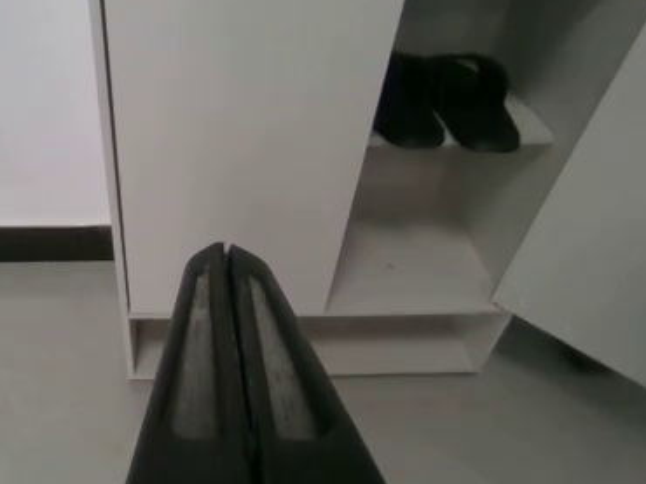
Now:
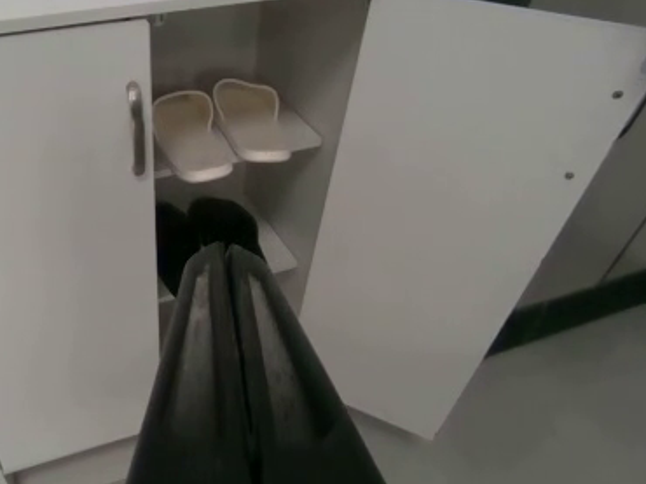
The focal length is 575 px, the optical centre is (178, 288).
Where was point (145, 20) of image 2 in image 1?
out of view
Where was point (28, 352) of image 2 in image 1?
[207, 127]
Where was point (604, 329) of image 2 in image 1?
out of view
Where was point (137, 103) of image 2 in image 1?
out of view
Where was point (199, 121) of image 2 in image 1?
out of view
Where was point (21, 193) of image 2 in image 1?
out of view
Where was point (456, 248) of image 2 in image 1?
out of view
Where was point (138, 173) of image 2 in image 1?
out of view
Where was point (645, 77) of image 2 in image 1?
out of view
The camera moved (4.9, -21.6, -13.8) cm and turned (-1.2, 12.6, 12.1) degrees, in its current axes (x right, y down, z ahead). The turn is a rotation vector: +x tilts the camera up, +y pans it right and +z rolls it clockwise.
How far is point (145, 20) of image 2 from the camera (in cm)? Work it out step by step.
In image 1: out of view, so can't triangulate
Depth ≈ 44.3 cm
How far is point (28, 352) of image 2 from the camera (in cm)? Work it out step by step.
In image 1: (207, 127)
Lens distortion: small
Corrected for the turn = (207, 127) rotated by (1.2, -12.6, -12.1) degrees = (43, 122)
Disparity in y = 122 - 352 = -230 px
Pixels from centre = 122 - 288 = -166 px
Depth = (focal length * move down - pixels from centre * move ahead) / disparity = (575 * (-21.6) - (-166) * (-13.8)) / (-230) = (-12420 - 2290.8) / (-230) = -14710.8 / (-230) = 64.0 cm
